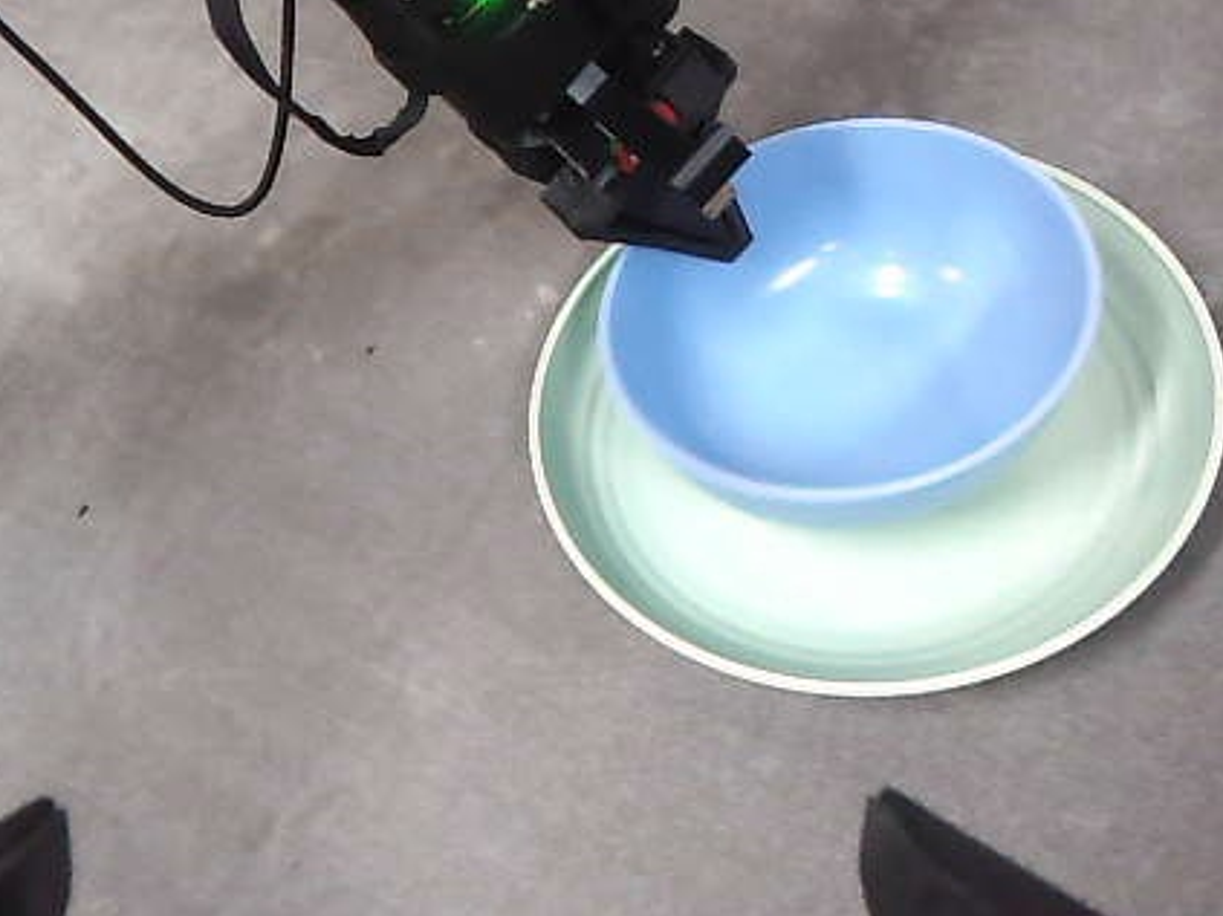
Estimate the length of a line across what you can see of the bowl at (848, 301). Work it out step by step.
True size: about 13.1 cm
Edge pixels: (683, 467), (1041, 174)
Apparent size = sqrt((1041 - 683)^2 + (467 - 174)^2) = 463 px
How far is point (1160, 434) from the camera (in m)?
0.375
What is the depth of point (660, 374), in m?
0.406
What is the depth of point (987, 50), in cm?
47.5
